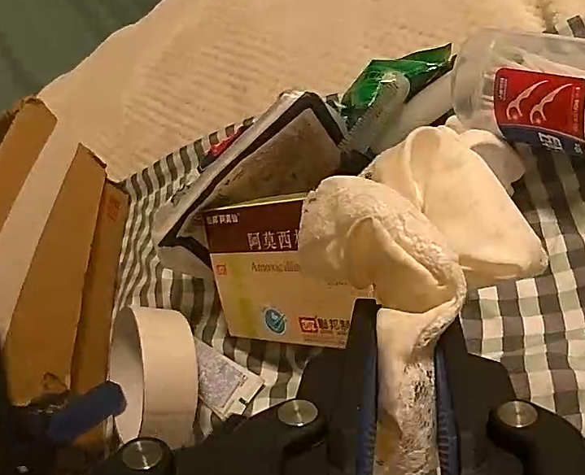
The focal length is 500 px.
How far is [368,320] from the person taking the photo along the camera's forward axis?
0.350 ft

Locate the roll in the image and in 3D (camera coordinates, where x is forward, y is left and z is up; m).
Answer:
(159, 364), at (0.240, 0.068, -0.063)

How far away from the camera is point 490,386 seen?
8.4cm

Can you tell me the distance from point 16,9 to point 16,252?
136.7cm

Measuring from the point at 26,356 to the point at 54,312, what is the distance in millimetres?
47

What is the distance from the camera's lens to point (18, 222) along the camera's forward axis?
12.62 inches

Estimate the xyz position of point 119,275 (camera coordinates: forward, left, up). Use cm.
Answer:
(41.7, 15.1, -3.4)

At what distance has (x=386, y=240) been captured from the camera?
0.353 feet

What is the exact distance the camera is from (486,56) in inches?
9.00

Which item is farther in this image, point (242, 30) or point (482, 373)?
point (242, 30)

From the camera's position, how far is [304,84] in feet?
1.276

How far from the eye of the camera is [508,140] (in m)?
0.234

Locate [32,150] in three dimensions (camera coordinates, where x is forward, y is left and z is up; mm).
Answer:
(364, 214, 62)

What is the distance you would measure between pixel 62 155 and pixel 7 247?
12.5cm

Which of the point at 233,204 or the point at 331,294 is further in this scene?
the point at 233,204

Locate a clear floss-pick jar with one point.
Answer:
(545, 104)

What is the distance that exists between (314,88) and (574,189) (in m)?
0.222

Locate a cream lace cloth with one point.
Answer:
[403, 242]

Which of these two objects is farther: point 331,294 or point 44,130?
point 44,130

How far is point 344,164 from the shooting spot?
0.954 ft
